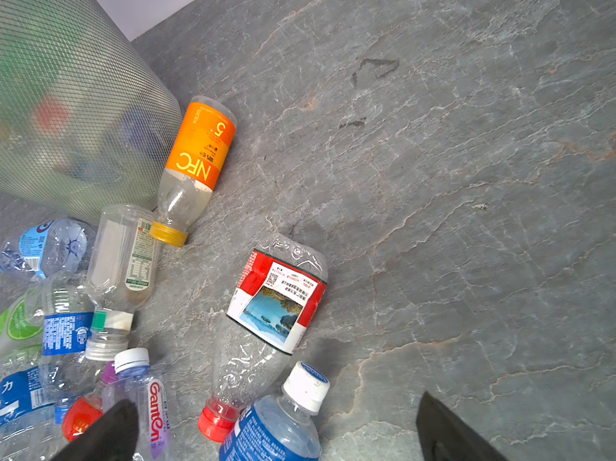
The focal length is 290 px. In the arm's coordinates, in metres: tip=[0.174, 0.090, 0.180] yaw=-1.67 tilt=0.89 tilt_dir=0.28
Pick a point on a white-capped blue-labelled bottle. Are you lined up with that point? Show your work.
White-capped blue-labelled bottle: pixel (268, 456)
Spot straight below the gripper: (359, 381)
Gap right in the picture ≈ -0.054 m
Gap up in the picture ≈ -0.042 m
Picture right, in the arm's axes = (cos(yaw), sin(yaw)) = (cos(-1.67), sin(-1.67)) = (-0.099, -0.995)
Picture up, in the arm's axes = (-sin(yaw), cos(yaw)) = (0.995, -0.099)
Move = gap right · picture right + gap up · picture up = -0.054 · (-0.099, -0.995) + (-0.042) · (0.995, -0.099) = (-0.036, 0.058) m
Goal = tip + move = (0.174, 0.090) + (-0.036, 0.058) = (0.138, 0.148) m
Distance to move = √((-0.036)² + 0.058²) = 0.068 m
Lined up (within 0.02 m)? 0.068 ≥ 0.02, so no
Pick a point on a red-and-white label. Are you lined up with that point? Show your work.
Red-and-white label: pixel (277, 295)
Spot straight below the gripper: (359, 381)
Gap right in the picture ≈ -0.056 m
Gap up in the picture ≈ 0.064 m
Picture right, in the arm's axes = (cos(yaw), sin(yaw)) = (cos(-1.67), sin(-1.67)) = (-0.099, -0.995)
Picture up, in the arm's axes = (-sin(yaw), cos(yaw)) = (0.995, -0.099)
Move = gap right · picture right + gap up · picture up = -0.056 · (-0.099, -0.995) + 0.064 · (0.995, -0.099) = (0.069, 0.049) m
Goal = tip + move = (0.174, 0.090) + (0.069, 0.049) = (0.243, 0.139) m
Distance to move = √(0.069² + 0.049²) = 0.085 m
Lined up (within 0.02 m)? 0.085 ≥ 0.02, so no
